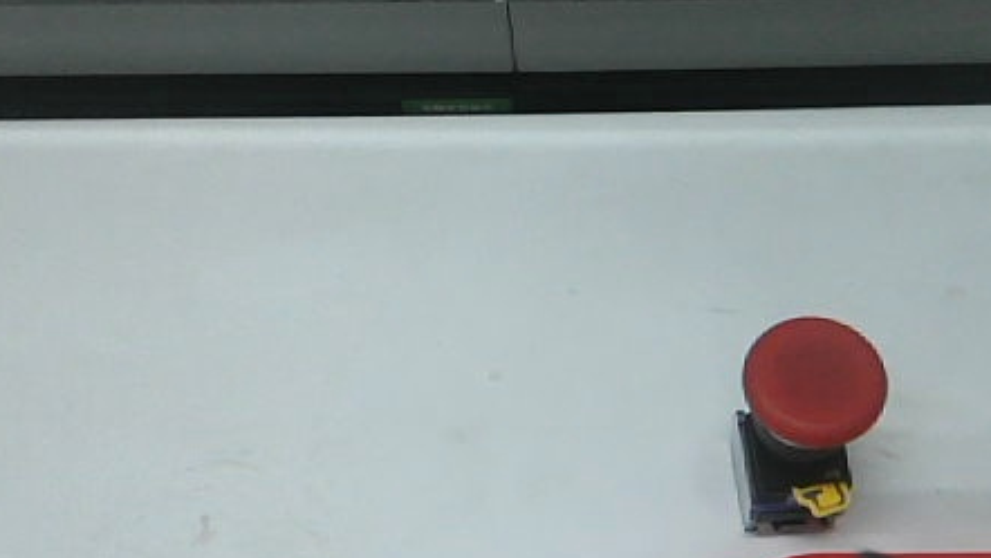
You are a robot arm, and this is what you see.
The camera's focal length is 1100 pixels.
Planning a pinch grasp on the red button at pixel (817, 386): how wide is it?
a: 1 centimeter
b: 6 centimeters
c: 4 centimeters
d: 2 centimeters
c
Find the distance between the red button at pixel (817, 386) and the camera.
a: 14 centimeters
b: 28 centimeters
b
